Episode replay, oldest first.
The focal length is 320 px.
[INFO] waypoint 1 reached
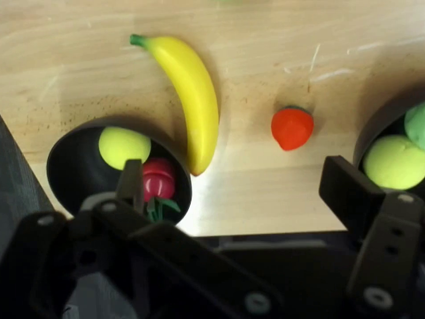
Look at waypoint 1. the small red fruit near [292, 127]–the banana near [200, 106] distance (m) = 0.097
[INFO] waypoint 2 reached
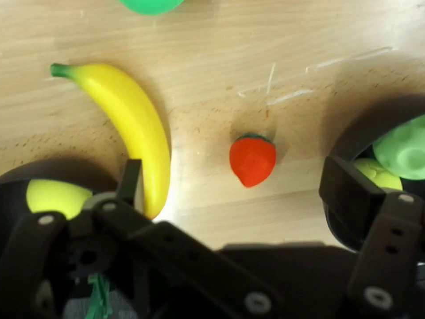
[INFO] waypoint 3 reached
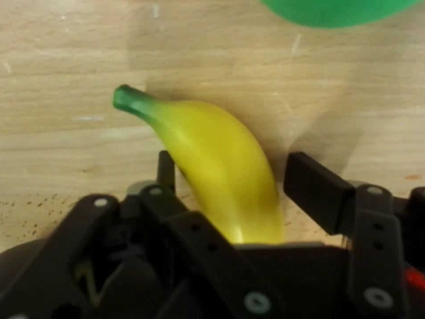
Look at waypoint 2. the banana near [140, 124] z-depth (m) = 0.272
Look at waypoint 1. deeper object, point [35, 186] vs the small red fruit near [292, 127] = point [35, 186]
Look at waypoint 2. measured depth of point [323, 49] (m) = 0.279
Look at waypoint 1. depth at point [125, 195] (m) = 0.117
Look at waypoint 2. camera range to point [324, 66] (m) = 0.287
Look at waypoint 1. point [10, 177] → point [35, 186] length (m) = 0.118
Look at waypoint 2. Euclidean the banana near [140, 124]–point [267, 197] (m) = 0.164
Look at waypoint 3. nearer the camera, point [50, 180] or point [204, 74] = point [204, 74]
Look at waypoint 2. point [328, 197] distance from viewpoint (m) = 0.157
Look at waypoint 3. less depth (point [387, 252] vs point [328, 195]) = point [387, 252]
